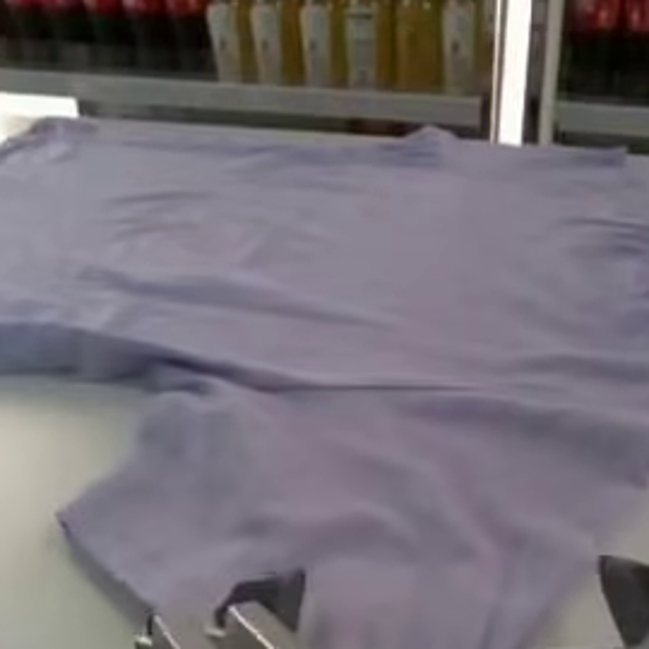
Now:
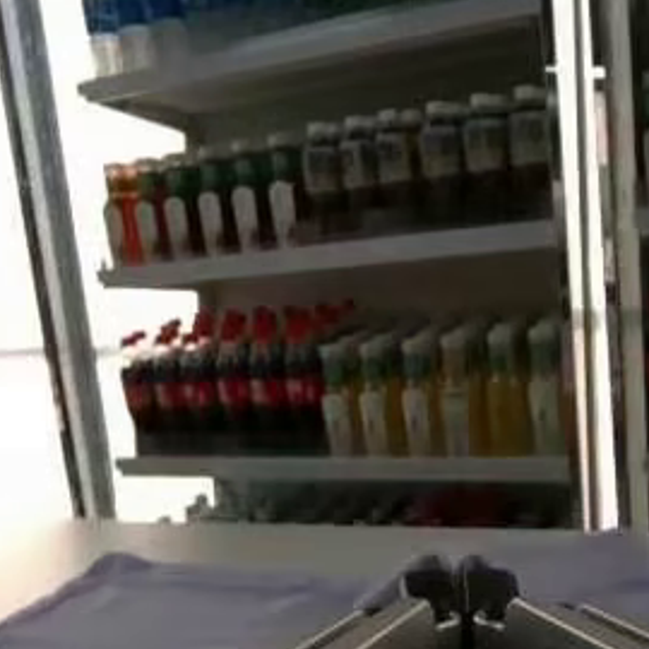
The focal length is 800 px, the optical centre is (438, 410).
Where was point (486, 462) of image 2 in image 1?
[391, 98]
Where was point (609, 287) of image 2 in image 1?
out of view
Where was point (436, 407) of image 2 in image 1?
[339, 29]
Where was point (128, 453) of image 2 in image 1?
out of view
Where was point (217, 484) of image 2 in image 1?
[82, 106]
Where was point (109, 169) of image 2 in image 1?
out of view
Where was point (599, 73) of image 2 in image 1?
out of view
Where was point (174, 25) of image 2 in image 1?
out of view
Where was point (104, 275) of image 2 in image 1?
out of view
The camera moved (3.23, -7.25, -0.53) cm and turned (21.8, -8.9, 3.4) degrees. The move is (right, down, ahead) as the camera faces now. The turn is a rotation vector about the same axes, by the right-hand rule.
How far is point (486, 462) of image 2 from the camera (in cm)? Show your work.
Match in image 1: (391, 98)
Lens distortion: small
With the camera's turn undone = (391, 98) rotated by (-21.8, 8.9, -3.4) degrees = (507, 416)
Disparity in y = 416 - 462 = -46 px
Pixels from centre = 416 - 410 = 6 px
Depth = (focal length * move down - pixels from centre * move ahead) / disparity = (800 * (-7.25) - 6 * (-0.53)) / (-46) = (-5800 - (-3.18)) / (-46) = -5796.82 / (-46) = 126.0 cm
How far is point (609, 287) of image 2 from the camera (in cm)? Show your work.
Match in image 1: out of view, so can't triangulate
Depth ~ 110.2 cm
